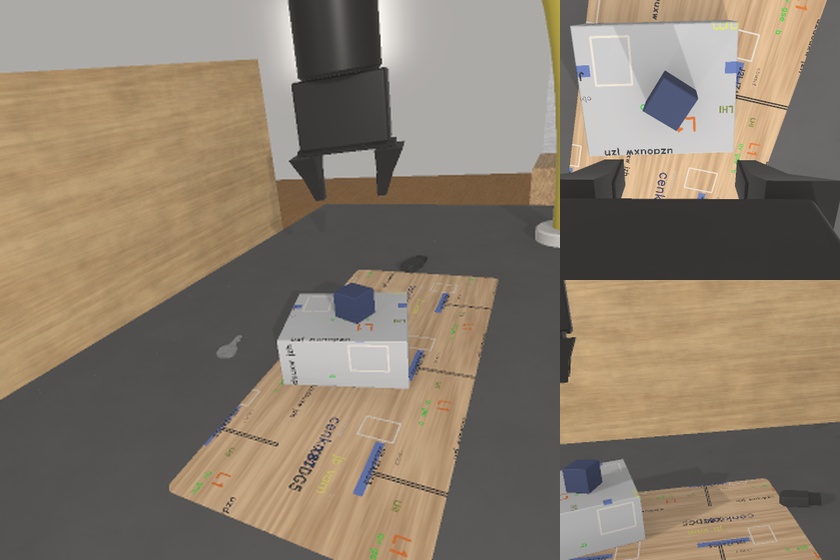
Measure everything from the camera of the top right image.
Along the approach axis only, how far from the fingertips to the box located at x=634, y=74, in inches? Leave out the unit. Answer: 5.1
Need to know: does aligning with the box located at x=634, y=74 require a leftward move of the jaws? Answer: Yes.
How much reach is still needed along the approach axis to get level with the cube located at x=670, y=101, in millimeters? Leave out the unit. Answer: 101
